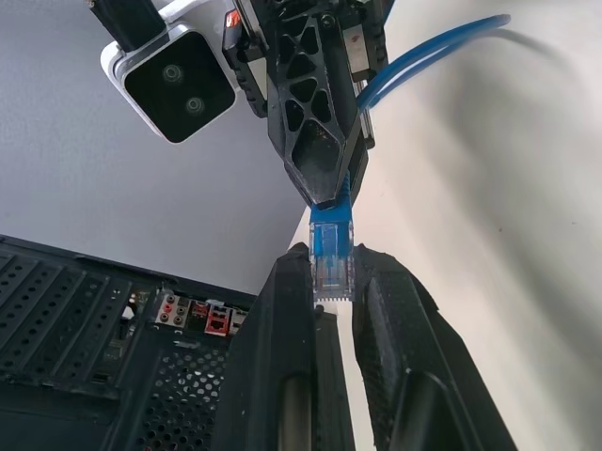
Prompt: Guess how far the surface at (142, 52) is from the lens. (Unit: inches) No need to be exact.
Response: 6 in.

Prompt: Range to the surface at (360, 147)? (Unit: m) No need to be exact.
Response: 0.13 m.

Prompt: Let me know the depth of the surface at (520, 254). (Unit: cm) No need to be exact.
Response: 18 cm.

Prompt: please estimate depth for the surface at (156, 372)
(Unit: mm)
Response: 271 mm.

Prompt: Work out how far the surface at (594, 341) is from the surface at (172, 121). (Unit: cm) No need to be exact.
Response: 19 cm.

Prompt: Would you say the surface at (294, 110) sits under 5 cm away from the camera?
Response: No.

